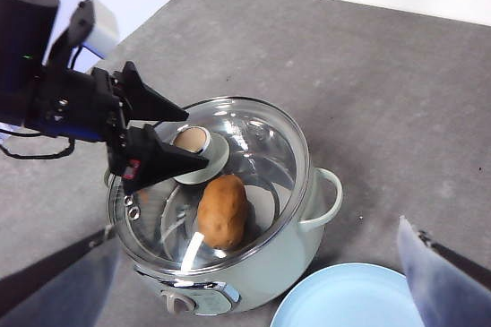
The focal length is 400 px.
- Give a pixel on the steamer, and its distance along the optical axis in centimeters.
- <273, 259>, 41.9 centimetres
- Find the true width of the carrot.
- Not in frame.
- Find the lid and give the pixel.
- <264, 146>
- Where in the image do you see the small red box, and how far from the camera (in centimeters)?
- Small red box not found.
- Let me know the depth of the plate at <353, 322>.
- 45.6 centimetres.
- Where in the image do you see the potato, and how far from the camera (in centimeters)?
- <223, 209>, 46.6 centimetres
